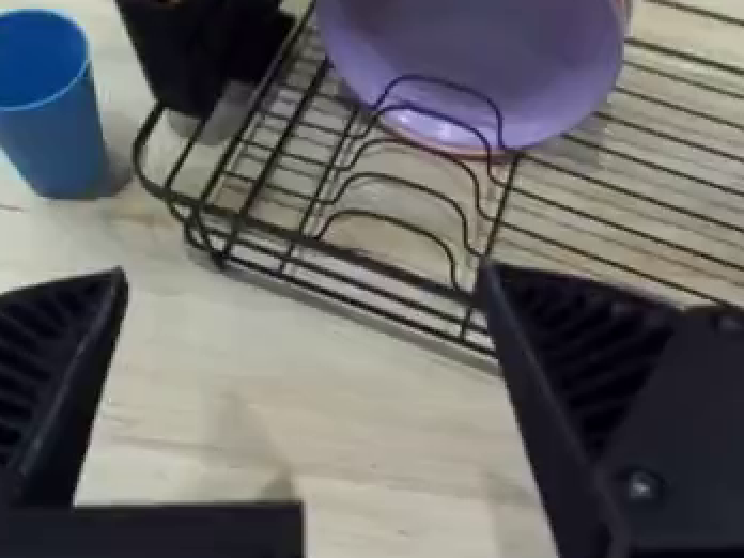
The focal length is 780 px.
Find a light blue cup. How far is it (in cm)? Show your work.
Position in the image: (22, 63)
Endpoints: (12, 11), (41, 193)
Span in pixels = sqrt((41 - 12)^2 + (193 - 11)^2) = 184 px
Physical span ≈ 11.0 cm
Depth = focal length * physical span / span in pixels = 780 * 11.0 / 184 = 46.6 cm
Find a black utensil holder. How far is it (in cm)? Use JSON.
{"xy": [208, 39], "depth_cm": 45.8}
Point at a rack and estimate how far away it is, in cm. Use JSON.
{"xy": [689, 204], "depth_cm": 49.9}
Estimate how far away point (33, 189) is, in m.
0.51
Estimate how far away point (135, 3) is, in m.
0.42
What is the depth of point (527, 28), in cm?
44.8
